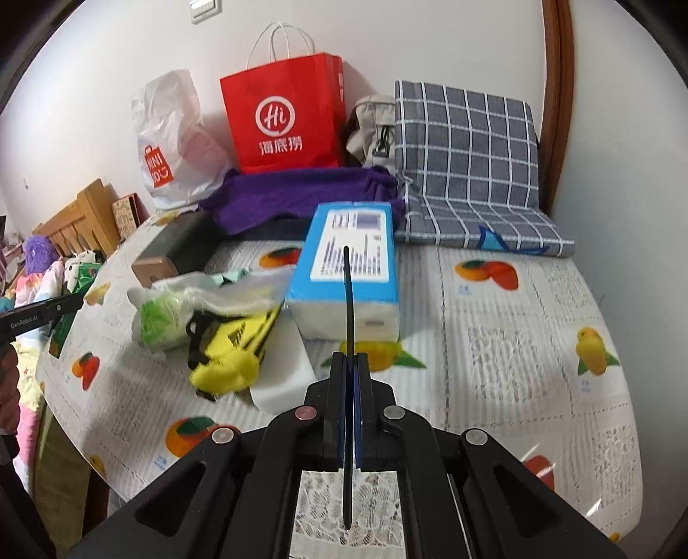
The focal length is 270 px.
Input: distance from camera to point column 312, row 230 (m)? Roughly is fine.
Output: Depth: 0.27 meters.
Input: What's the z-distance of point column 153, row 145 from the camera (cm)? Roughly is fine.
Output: Depth: 38 centimeters.
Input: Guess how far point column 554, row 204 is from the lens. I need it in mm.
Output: The depth is 479 millimeters.
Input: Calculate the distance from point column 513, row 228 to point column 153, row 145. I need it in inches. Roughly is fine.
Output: Close to 27 inches.
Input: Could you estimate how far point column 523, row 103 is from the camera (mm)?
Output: 310 millimeters.
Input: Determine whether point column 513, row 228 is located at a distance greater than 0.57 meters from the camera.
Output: no
